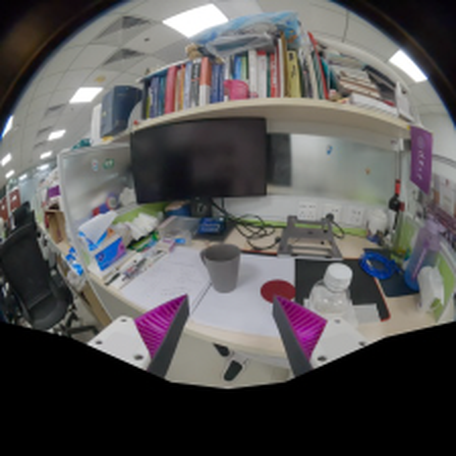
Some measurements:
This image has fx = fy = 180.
1. Looking at the grey cup at (220, 267), how wide is it? Tell me briefly.
71 mm, roughly.
2. What's the end-to-end length of the grey cup at (220, 267)? Tell me briefly.
I'd put the grey cup at (220, 267) at 120 mm.
3. Between the black monitor at (200, 157) and the white desk at (235, 306), which is further from where the shot was taken? Tell me briefly.
The black monitor.
4. How far away does the grey cup at (220, 267) sit from the point where this was shot? Tell me briefly.
I'd say 368 mm.
